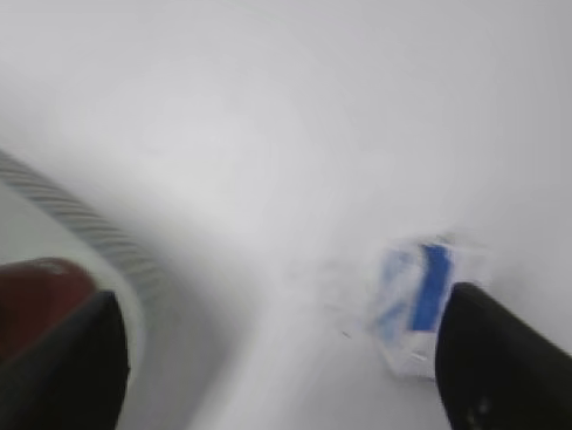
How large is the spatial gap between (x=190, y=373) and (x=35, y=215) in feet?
0.451

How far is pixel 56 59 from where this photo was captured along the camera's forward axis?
1.203 feet

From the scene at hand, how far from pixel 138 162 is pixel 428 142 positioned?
0.596 ft

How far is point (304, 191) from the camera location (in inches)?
14.07

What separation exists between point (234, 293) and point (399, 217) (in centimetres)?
11.3

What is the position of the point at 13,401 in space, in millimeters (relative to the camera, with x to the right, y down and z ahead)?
(-37, 25, 79)

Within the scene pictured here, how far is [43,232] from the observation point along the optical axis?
14.17 inches

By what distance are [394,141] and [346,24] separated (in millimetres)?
80

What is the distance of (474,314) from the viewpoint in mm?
104

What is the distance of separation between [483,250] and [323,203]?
10.2 centimetres

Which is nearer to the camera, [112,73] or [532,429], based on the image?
[532,429]

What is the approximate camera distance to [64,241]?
0.359m

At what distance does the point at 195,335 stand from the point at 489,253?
7.36 inches

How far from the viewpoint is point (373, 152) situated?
35.7 centimetres

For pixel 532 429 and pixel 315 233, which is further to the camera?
pixel 315 233

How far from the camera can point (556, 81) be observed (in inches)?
13.99

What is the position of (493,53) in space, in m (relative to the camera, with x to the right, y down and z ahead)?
(0.128, -0.100, 0.358)

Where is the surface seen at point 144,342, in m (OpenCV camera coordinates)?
(-0.087, 0.079, 0.355)

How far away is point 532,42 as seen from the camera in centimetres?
35.7

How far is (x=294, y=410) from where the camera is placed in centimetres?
35.1

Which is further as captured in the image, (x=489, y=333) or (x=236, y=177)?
(x=236, y=177)
